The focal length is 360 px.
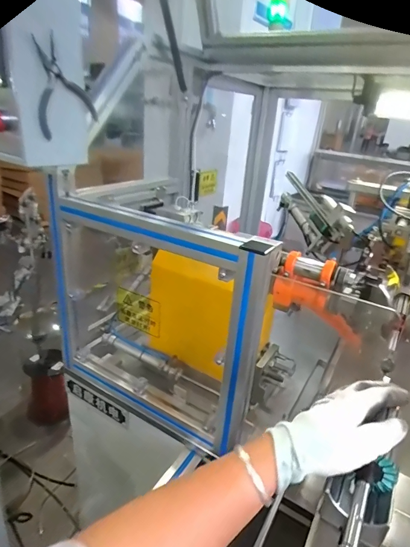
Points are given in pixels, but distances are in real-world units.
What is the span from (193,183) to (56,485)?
127.8 centimetres

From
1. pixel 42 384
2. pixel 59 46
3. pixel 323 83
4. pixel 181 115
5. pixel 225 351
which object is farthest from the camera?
pixel 42 384

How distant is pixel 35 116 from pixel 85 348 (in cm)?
51.9

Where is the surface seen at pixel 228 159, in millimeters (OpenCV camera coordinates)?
(158, -779, 2420)

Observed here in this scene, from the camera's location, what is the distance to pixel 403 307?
0.61 meters

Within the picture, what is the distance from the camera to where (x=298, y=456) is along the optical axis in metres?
0.32

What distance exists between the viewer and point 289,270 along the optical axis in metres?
0.66

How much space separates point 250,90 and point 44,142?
96.5cm

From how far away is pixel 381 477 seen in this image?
33.3 centimetres

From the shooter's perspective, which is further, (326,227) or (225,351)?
(326,227)

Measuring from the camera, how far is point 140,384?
732 millimetres

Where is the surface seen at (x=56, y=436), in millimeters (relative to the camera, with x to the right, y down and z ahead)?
(-648, 709, 1550)

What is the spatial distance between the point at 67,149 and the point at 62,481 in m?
1.37

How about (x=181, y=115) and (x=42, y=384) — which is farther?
(x=42, y=384)

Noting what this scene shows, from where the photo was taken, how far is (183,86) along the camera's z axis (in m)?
0.85

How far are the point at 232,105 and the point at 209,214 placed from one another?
722mm

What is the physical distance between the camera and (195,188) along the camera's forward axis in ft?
3.44

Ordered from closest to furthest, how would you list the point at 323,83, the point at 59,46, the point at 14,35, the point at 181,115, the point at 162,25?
the point at 14,35, the point at 59,46, the point at 162,25, the point at 181,115, the point at 323,83

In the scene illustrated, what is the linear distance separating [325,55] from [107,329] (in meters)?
1.03

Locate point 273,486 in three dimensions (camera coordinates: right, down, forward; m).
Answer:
(0.061, 0.189, 0.315)

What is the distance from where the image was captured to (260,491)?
0.31 metres

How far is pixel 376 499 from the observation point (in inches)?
13.12

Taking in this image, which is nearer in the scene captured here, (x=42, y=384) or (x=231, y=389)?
(x=231, y=389)
